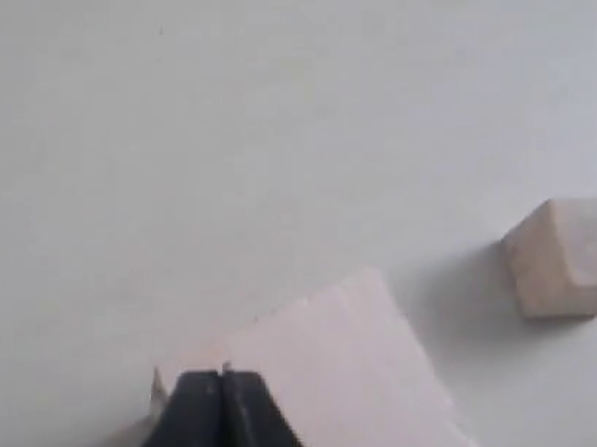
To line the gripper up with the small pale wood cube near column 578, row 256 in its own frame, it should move 141 millimeters to the right and 37 millimeters down.
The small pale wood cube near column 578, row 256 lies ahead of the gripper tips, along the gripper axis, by 164 millimeters.
